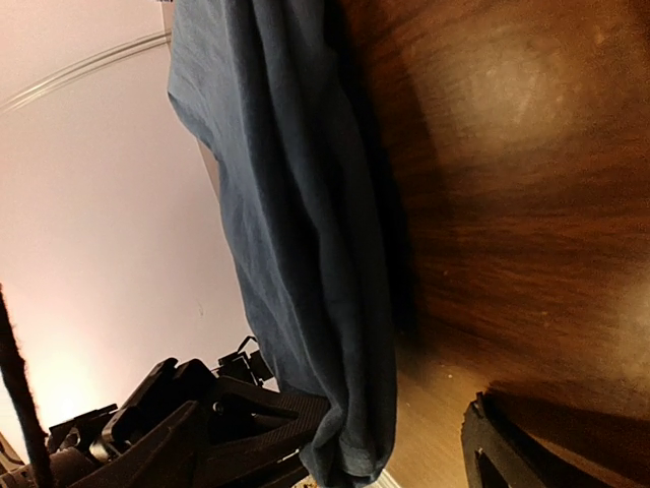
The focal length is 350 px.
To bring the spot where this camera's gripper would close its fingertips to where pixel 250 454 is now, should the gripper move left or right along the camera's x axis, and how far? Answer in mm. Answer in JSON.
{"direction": "left", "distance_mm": 33}

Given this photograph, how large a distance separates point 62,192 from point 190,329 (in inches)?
18.35

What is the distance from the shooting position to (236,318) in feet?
2.72

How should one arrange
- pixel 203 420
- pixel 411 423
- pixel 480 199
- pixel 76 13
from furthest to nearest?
pixel 76 13
pixel 411 423
pixel 203 420
pixel 480 199

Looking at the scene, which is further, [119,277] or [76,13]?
[119,277]

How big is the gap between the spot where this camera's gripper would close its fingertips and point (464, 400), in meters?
0.04

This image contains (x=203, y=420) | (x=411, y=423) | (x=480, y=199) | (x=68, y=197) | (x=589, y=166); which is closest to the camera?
(x=589, y=166)

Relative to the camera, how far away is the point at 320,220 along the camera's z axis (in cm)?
8.4

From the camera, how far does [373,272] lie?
8.9 centimetres

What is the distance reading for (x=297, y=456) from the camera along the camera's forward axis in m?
0.13

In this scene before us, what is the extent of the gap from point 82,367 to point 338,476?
2.878 ft

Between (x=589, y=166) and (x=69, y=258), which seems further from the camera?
(x=69, y=258)

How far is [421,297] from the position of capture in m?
0.10

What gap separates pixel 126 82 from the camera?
0.68m

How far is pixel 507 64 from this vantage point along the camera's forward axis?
0.04 metres

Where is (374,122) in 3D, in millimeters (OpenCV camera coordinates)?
(12, -31, 85)

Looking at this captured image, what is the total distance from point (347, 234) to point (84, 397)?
970 mm

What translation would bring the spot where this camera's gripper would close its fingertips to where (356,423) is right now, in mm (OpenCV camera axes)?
(7, 4, 8)

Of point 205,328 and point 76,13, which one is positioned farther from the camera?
point 205,328

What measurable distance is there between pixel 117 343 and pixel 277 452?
31.34 inches

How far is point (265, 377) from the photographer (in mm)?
618

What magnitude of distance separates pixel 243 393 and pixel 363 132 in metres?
0.13

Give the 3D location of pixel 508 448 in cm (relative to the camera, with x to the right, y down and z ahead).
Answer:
(4.2, 4.8, 6.3)

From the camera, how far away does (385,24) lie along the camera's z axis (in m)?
0.06

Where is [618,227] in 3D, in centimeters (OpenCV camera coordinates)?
(4.2, -0.2, 3.8)

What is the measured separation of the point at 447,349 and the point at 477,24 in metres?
0.09

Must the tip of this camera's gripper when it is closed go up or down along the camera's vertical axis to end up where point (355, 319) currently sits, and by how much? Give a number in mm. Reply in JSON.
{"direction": "up", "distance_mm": 34}
